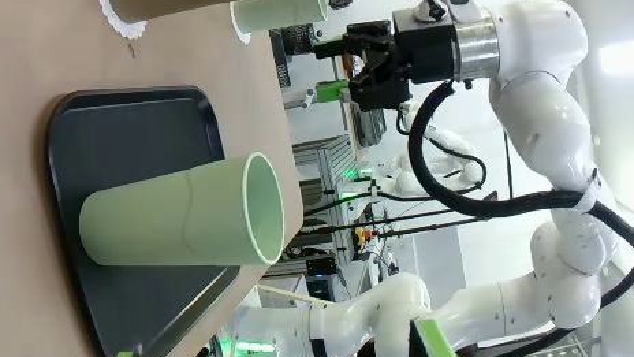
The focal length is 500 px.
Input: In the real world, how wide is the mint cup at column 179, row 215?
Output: 7.3 centimeters.
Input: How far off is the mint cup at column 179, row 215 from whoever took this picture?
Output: 35.0 centimeters.
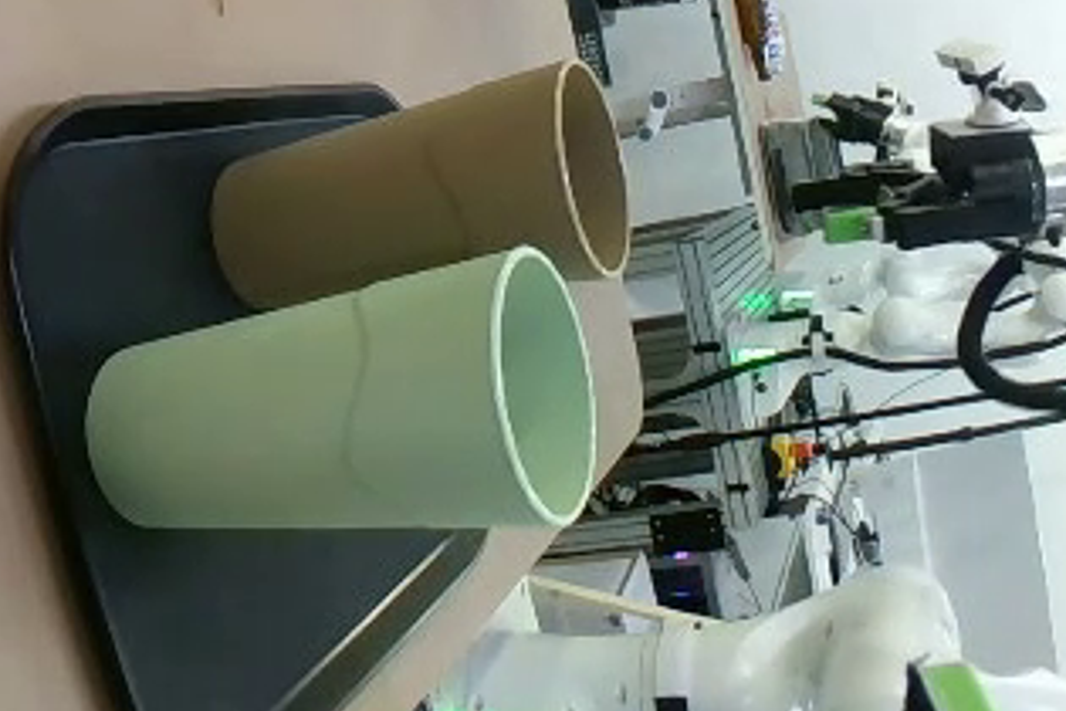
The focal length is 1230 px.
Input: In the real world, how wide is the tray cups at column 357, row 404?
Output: 7.3 centimeters.
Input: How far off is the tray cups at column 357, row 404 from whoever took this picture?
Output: 34.7 centimeters.
